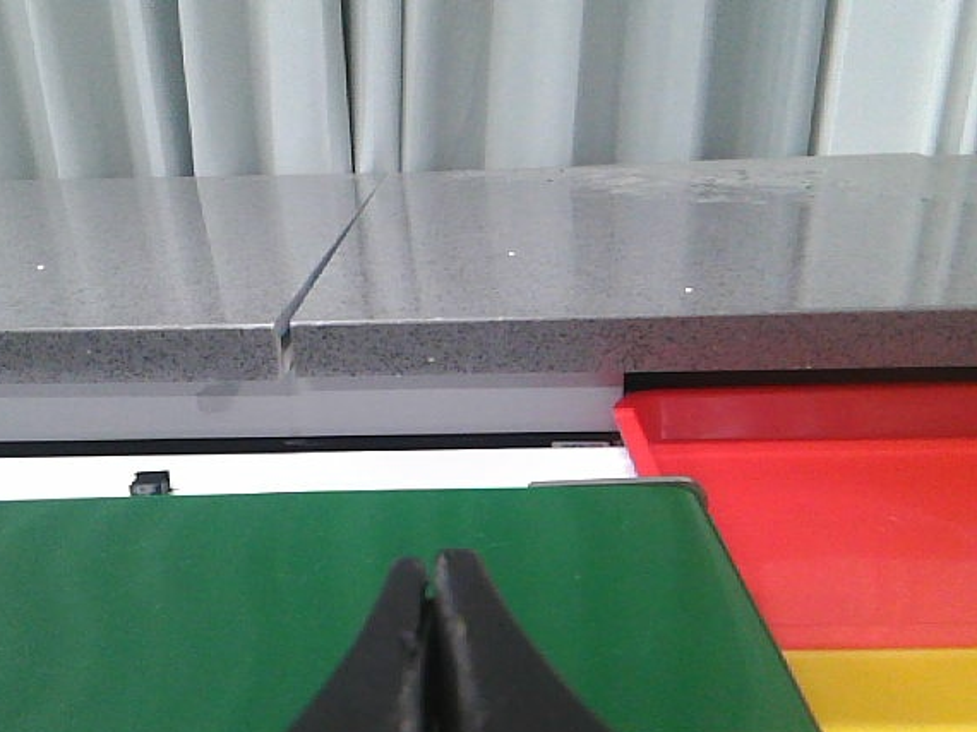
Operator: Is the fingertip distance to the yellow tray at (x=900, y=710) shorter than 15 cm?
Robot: no
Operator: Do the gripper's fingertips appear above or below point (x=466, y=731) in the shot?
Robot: above
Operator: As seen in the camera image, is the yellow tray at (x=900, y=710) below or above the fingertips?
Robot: below
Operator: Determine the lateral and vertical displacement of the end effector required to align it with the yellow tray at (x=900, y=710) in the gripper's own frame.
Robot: right by 18.4 cm, down by 16.5 cm
